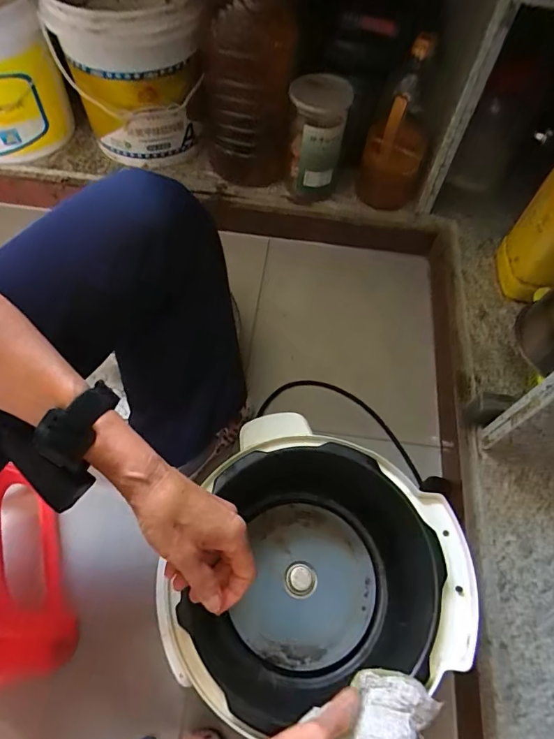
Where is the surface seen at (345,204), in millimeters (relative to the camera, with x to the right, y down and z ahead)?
(131, -318, 851)

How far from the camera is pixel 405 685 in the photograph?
0.364 m

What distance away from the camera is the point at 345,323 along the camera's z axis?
0.800m

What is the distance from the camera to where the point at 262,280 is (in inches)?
32.98

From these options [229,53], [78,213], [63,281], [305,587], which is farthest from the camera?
[229,53]

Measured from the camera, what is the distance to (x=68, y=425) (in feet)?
0.977

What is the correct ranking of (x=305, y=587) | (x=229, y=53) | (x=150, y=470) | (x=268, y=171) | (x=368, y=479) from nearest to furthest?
(x=150, y=470) → (x=305, y=587) → (x=368, y=479) → (x=229, y=53) → (x=268, y=171)

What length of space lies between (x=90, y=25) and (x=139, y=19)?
0.083 meters

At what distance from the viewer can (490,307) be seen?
732 millimetres

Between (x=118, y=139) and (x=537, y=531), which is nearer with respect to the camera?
(x=537, y=531)

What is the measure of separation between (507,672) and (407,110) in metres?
0.799

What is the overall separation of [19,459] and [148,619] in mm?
351

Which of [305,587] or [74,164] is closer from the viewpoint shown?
[305,587]

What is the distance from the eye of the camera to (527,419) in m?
0.519

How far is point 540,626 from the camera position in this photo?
0.513 metres

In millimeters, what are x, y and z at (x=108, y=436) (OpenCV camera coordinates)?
(-115, 45, 302)

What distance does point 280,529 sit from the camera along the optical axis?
21.51 inches

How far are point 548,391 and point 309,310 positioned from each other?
1.459 ft

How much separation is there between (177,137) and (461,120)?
49.7 centimetres

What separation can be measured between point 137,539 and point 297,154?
0.681 m

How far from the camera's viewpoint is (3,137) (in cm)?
82.4

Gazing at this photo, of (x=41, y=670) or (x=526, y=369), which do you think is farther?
(x=526, y=369)

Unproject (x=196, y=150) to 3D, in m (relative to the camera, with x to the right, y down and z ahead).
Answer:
(-0.156, -0.422, 0.853)
